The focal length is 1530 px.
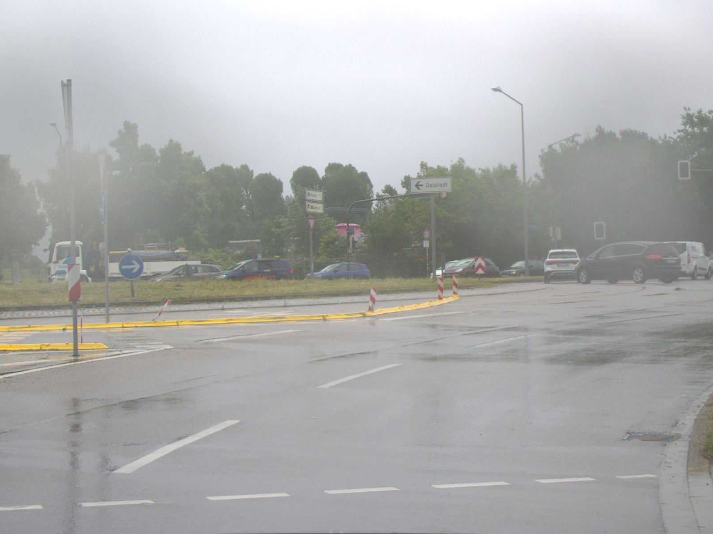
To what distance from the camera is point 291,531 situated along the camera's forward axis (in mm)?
8174

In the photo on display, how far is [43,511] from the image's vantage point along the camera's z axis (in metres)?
8.66

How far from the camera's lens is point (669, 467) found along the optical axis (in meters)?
10.7

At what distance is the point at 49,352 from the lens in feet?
69.3

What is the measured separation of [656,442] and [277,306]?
2162cm

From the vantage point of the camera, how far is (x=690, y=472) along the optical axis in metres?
10.5

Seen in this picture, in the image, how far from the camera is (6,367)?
61.8ft

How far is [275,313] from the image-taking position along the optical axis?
3059cm

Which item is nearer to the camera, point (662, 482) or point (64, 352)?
point (662, 482)

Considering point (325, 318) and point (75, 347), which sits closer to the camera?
point (75, 347)

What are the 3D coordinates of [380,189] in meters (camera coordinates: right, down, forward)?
(0.73, -2.30, 45.55)

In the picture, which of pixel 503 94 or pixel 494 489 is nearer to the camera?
pixel 494 489

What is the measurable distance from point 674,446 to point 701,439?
0.22m

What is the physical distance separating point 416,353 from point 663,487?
3577 cm

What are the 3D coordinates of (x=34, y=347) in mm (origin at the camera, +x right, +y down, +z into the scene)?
(-4560, 1139, 21563)

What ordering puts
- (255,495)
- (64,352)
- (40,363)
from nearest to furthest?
(255,495) < (40,363) < (64,352)

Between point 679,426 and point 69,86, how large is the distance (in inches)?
415

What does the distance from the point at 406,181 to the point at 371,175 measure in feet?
3.57

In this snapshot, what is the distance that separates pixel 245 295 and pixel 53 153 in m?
15.2

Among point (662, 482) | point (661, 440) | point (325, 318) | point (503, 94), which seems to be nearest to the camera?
point (662, 482)

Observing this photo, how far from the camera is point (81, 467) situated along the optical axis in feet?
67.1

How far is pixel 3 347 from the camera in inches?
847

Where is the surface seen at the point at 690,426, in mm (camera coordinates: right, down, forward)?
(2817, 1343, 12939)
